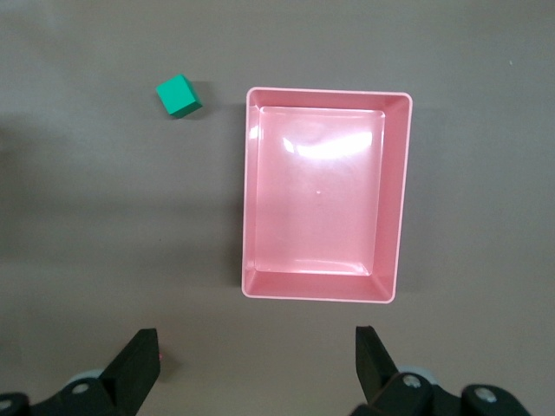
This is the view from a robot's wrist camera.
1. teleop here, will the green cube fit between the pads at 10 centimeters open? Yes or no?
yes
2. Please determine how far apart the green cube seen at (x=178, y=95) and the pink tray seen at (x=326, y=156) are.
26.7 centimeters
